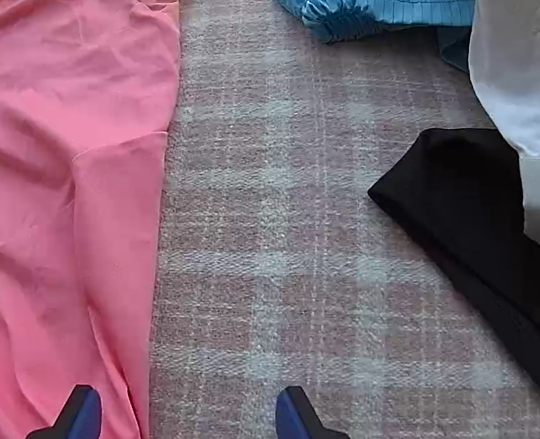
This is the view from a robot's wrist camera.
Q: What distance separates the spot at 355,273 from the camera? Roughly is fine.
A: Seen from the camera, the spot at 355,273 lies at a depth of 0.15 metres.
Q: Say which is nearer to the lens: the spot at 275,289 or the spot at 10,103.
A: Checking the spot at 275,289 against the spot at 10,103, the one with less depth is the spot at 275,289.
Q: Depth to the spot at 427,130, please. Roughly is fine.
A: Relative to the camera, the spot at 427,130 sits at a depth of 0.16 metres.
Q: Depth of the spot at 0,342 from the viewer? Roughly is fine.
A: The distance from the camera to the spot at 0,342 is 0.14 metres.
